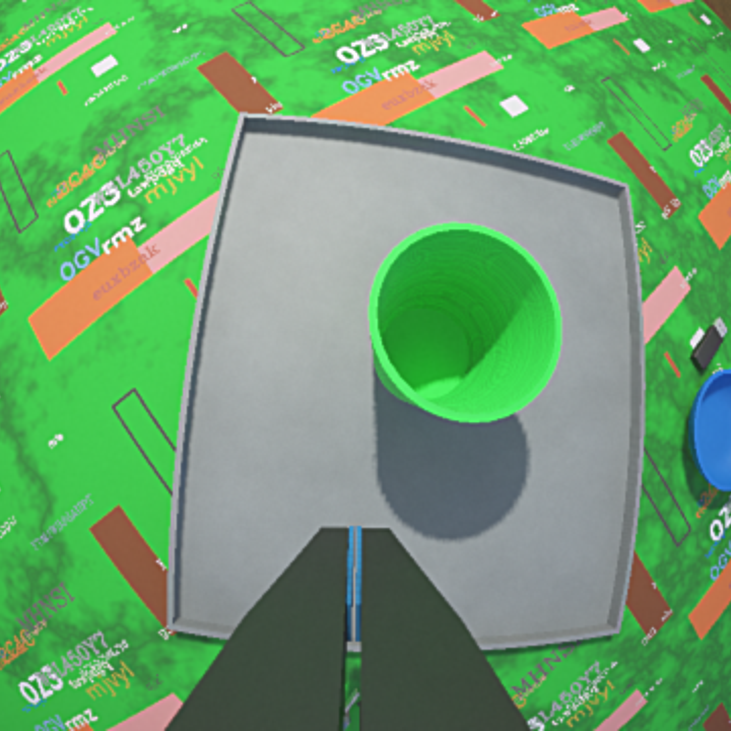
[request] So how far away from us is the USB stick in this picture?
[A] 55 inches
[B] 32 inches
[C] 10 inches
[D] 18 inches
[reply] [C] 10 inches
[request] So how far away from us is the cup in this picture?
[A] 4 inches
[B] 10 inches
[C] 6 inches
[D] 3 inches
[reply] [B] 10 inches
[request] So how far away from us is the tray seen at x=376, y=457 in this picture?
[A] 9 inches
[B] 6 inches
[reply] [A] 9 inches
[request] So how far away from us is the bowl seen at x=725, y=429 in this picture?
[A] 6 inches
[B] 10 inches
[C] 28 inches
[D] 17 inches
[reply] [B] 10 inches
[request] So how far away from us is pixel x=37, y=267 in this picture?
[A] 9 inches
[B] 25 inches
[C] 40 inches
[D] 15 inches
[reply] [A] 9 inches
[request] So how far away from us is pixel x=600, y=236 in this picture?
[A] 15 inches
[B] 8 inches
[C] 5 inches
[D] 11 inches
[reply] [D] 11 inches
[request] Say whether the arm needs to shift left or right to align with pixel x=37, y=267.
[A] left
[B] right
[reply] [A] left
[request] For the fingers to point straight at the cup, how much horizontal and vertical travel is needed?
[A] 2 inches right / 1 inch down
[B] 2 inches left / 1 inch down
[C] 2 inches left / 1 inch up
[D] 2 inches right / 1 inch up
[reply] [D] 2 inches right / 1 inch up
